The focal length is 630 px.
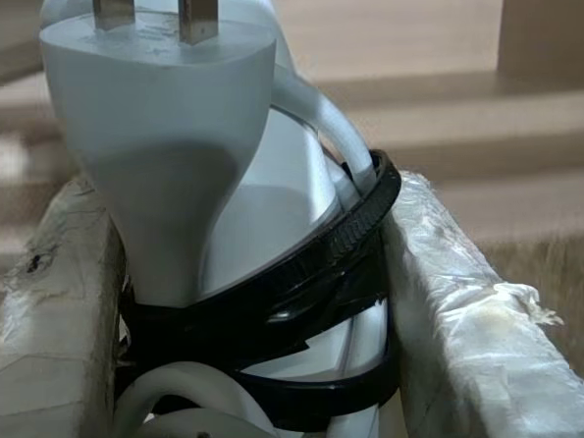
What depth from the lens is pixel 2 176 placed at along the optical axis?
32.7cm

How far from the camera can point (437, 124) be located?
39.6 centimetres

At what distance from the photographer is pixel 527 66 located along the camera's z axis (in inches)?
15.69

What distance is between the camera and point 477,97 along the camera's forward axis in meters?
0.40

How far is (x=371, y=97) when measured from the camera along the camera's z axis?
39.3 cm

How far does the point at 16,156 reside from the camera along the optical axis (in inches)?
13.09
